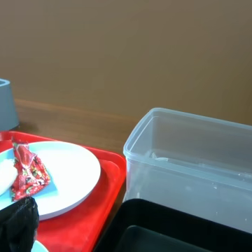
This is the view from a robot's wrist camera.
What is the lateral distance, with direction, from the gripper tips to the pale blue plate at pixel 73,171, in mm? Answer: 126 millimetres left
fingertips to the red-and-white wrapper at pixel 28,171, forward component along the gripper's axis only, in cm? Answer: approx. 21.7 centimetres
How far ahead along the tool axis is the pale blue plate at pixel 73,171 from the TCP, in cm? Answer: approx. 24.2 centimetres
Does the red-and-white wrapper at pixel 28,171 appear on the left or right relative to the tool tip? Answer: left
